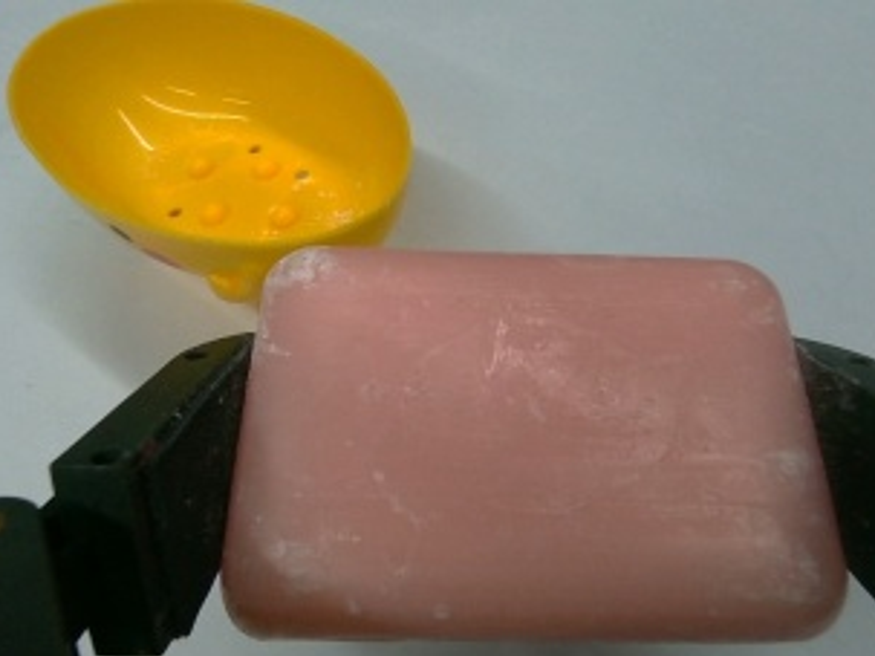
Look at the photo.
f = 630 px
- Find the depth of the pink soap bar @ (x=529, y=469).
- 7.6 cm, roughly.
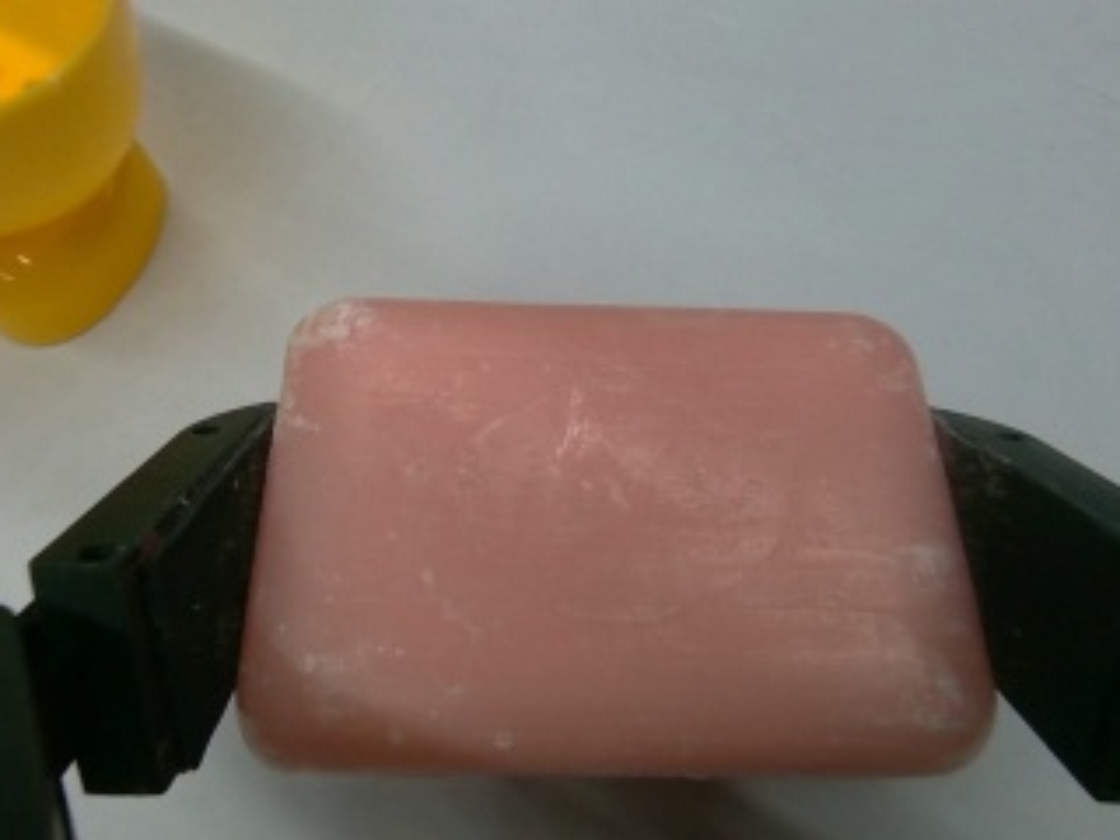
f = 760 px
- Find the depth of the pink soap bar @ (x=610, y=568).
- 7.6 cm, roughly.
